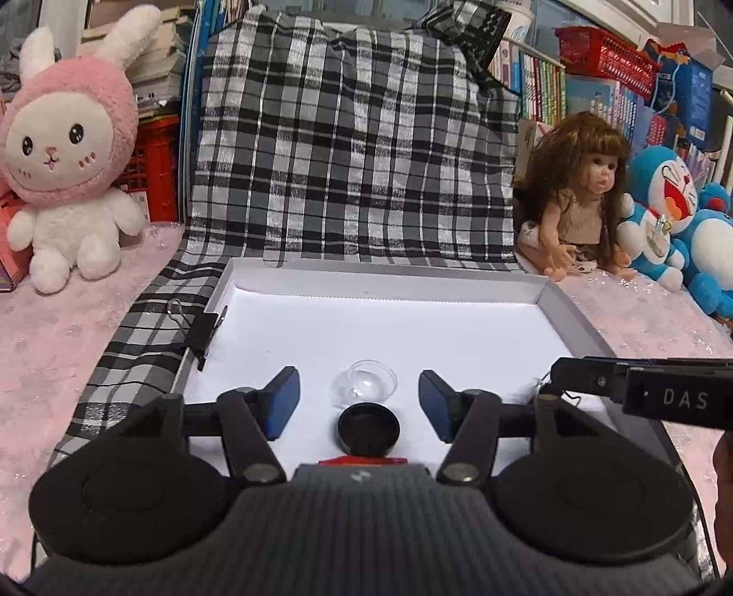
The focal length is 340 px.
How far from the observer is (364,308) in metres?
0.28

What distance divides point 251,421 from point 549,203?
17.84 inches

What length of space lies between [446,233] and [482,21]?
0.29m

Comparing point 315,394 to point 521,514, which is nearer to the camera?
point 521,514

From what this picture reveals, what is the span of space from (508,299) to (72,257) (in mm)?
447

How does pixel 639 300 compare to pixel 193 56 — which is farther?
pixel 639 300

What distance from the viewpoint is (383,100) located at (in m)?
0.35

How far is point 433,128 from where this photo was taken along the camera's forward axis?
364mm

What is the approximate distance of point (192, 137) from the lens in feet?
1.12

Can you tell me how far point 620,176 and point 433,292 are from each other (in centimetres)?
35.7

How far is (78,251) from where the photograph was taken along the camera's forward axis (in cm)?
25.8

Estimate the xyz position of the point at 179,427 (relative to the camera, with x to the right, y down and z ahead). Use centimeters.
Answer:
(-4.7, 3.5, 7.3)

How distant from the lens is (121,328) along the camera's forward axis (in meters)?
0.22

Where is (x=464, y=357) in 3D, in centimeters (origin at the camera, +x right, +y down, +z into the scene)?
(7.7, 4.9, 24.6)

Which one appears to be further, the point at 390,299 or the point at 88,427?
the point at 390,299

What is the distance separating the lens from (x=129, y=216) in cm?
30.6

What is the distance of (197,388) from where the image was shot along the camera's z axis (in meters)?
0.18

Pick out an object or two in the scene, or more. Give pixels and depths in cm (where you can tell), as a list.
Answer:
- doll (582,201): 38.6 cm
- clear glass cup (365,384)
- black round lid (369,430): 17.4 cm
- pink bunny plush (69,151)
- white tray (390,284): 28.9 cm
